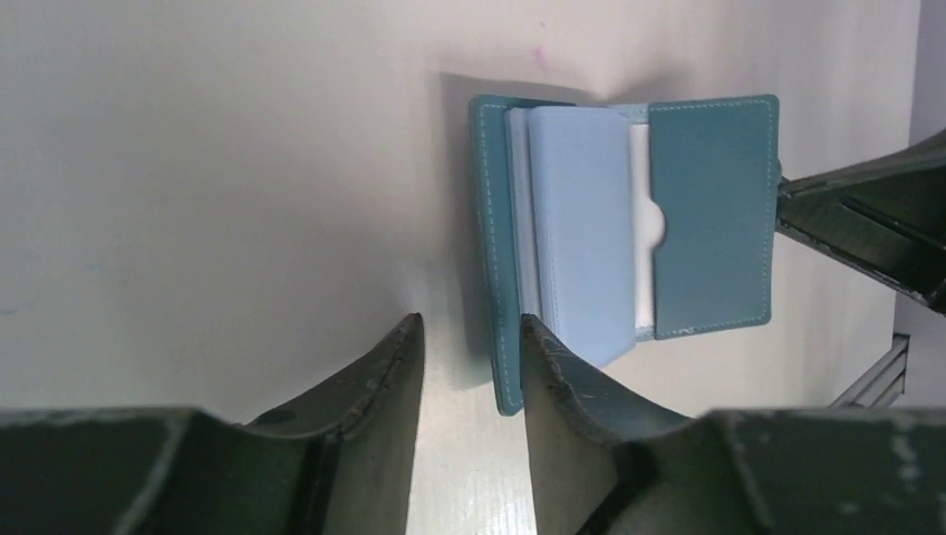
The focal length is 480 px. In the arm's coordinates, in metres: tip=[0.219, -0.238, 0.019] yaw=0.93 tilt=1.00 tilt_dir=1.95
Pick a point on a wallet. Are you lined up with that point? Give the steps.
Wallet: pixel (625, 205)
Spot straight below the gripper: (442, 319)
Offset right in the image: about 0.077 m
Offset up in the image: about 0.039 m
Image right, in the arm's axes = (cos(yaw), sin(yaw)) = (cos(0.93), sin(0.93)) = (0.598, 0.802)
Image up, in the arm's axes = (-sin(yaw), cos(yaw)) = (-0.802, 0.598)
Move = offset right * image right + offset up * image up = 0.077 * (0.598, 0.802) + 0.039 * (-0.802, 0.598) = (0.015, 0.085) m
Goal = tip + move = (0.219, -0.238) + (0.015, 0.085) = (0.234, -0.153) m
Distance to move = sqrt(0.015^2 + 0.085^2) = 0.086 m
Lined up (within 0.02 m)? 0.086 >= 0.02, so no
